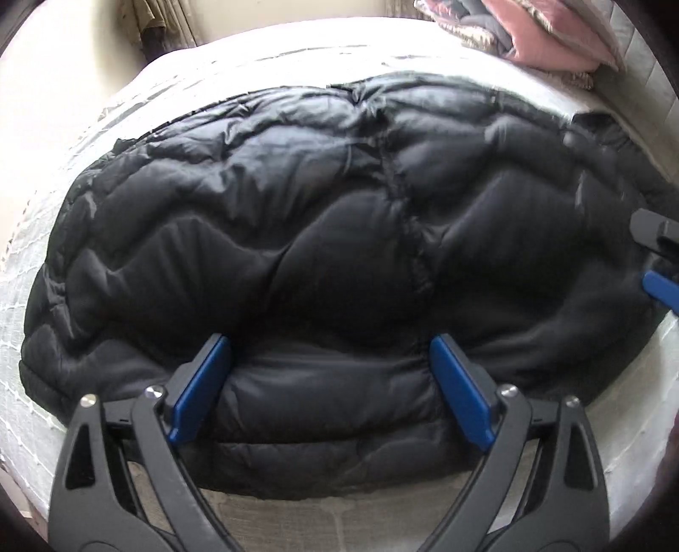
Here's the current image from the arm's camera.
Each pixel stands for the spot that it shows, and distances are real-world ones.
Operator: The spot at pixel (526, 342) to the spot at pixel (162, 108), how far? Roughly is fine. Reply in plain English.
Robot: As the crow flies, the spot at pixel (526, 342) to the spot at pixel (162, 108) is 64 centimeters.
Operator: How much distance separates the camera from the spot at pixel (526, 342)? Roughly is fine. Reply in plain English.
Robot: Relative to the camera, the spot at pixel (526, 342) sits at a depth of 9 centimeters.
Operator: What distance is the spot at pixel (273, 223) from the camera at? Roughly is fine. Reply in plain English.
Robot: Looking through the camera, the spot at pixel (273, 223) is about 12 centimeters away.
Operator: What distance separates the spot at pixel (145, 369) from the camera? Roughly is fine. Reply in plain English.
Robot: The picture puts the spot at pixel (145, 369) at a depth of 10 centimeters.
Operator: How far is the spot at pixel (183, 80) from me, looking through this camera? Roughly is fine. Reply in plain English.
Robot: The camera is separated from the spot at pixel (183, 80) by 46 centimeters.
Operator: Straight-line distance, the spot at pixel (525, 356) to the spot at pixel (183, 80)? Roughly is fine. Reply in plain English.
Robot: As the crow flies, the spot at pixel (525, 356) to the spot at pixel (183, 80) is 81 centimeters.
